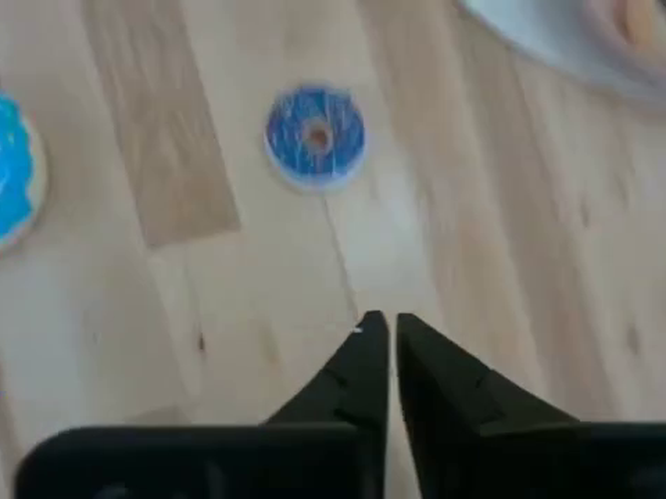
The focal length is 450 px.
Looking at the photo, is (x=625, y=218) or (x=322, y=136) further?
(x=625, y=218)

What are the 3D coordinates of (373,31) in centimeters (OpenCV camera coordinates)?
(2.2, -11.4, 23.5)

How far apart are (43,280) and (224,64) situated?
134mm

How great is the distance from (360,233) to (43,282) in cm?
15.1

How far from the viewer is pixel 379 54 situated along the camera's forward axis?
235mm

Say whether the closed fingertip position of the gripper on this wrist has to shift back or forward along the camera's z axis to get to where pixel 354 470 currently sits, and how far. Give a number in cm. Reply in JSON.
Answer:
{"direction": "back", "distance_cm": 7.2}

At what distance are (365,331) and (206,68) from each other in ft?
0.60

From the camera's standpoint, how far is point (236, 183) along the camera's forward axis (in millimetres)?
224

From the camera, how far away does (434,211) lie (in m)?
0.23

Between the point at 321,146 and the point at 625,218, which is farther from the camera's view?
the point at 625,218

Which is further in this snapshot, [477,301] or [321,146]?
[477,301]

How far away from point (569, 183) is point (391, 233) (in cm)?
10.5

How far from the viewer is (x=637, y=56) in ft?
0.76

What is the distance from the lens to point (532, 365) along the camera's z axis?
23.8cm

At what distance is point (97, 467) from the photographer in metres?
0.04

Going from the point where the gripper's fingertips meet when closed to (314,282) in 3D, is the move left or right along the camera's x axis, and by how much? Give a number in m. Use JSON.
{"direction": "left", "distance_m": 0.023}

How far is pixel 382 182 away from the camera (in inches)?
9.15

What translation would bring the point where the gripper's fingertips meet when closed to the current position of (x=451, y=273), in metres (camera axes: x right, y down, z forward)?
(0.048, -0.007, 0.126)

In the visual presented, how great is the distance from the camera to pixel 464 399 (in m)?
0.07

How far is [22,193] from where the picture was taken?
192 mm

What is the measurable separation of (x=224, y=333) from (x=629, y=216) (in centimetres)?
22.9

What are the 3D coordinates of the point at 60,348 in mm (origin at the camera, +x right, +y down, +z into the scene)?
(-126, 46, 212)

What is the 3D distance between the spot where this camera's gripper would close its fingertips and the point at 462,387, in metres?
0.04

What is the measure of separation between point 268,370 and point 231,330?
0.088 ft

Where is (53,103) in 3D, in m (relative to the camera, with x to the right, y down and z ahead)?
(-0.132, -0.069, 0.216)
